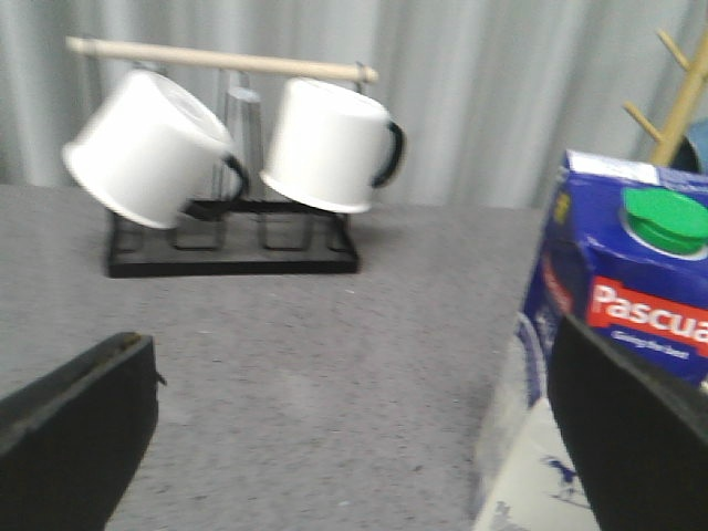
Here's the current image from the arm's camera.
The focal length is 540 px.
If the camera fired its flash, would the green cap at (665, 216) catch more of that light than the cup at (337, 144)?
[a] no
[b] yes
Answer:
[b]
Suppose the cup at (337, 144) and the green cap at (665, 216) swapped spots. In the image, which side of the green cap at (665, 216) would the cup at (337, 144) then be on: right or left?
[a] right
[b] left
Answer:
[a]
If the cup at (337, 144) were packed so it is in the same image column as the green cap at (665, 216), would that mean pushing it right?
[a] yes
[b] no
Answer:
[a]
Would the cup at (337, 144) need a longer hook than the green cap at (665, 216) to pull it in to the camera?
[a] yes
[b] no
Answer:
[a]
